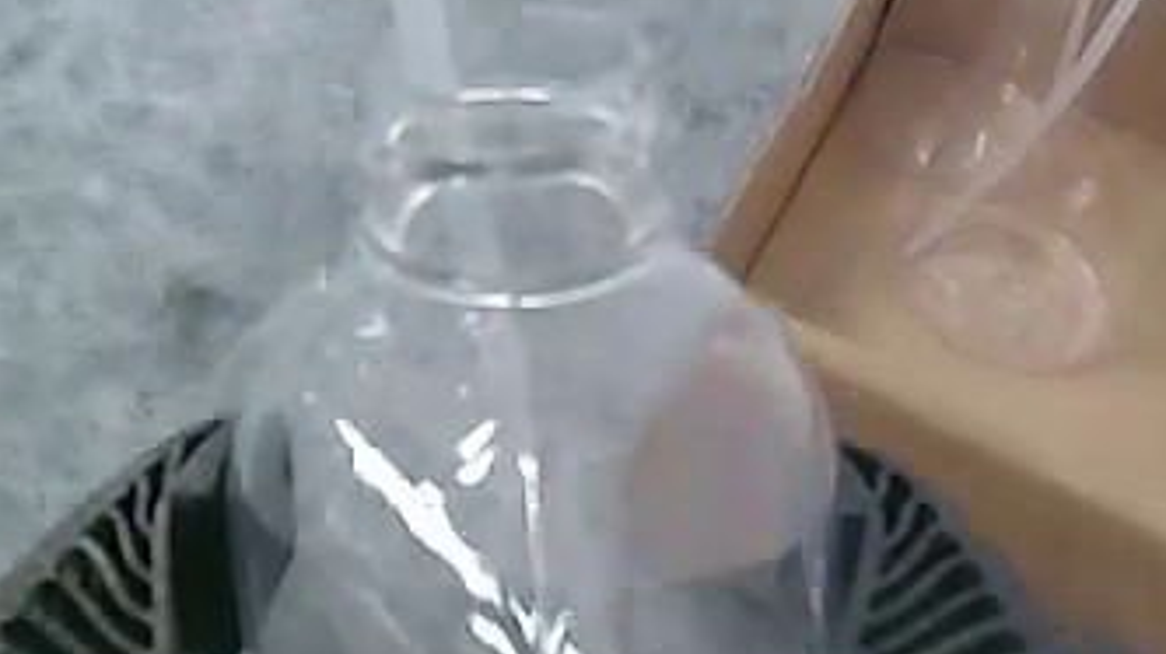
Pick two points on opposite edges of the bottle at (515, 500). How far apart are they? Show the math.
Real span ~ 4.6 cm
Edge pixels: (235, 480), (825, 524)
Span in pixels = sqrt((825 - 235)**2 + (524 - 480)**2) = 592 px
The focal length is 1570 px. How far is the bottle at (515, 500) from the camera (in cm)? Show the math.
Distance from the camera = focal length * real span / span in pixels = 1570 * 4.6 / 592 = 12.2 cm
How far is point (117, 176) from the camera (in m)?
0.264
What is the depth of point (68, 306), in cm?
24.6
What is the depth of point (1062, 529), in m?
0.205
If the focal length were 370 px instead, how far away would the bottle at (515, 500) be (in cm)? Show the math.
Distance from the camera = focal length * real span / span in pixels = 370 * 4.6 / 592 = 2.9 cm
